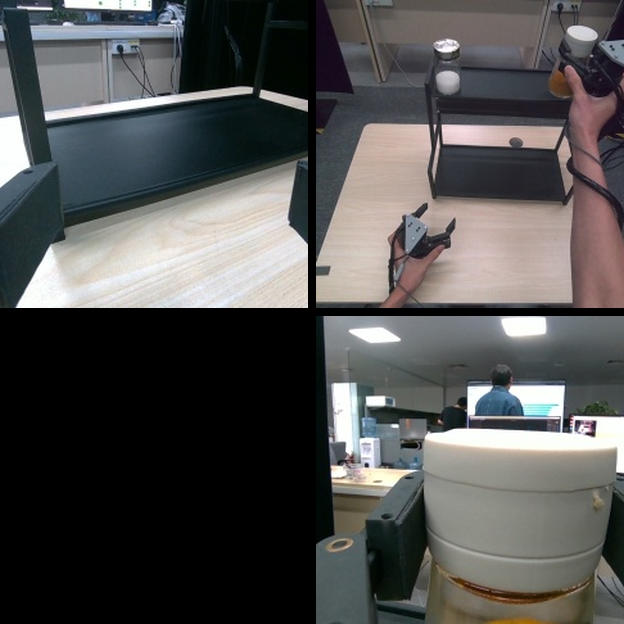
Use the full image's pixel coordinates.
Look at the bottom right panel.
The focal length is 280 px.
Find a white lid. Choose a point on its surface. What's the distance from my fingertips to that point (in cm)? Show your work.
Where the fingertips would meet: pixel (507, 486), depth ≈ 11.2 cm
White lid: pixel (520, 502), depth ≈ 6.1 cm
Forward = object depth − fingertip depth = 6.1 − 11.2 = -5.1 cm
Right of the fingertips ≈ -0.1 cm
Down from the fingertips ≈ 0.0 cm
Distance = √(forward² + right² + down²) = √((-5.1)² + (-0.1)² + 0.0²) = 5.1 cm
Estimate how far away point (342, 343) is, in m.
4.20
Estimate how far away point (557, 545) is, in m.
0.06
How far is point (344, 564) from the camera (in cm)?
6.0
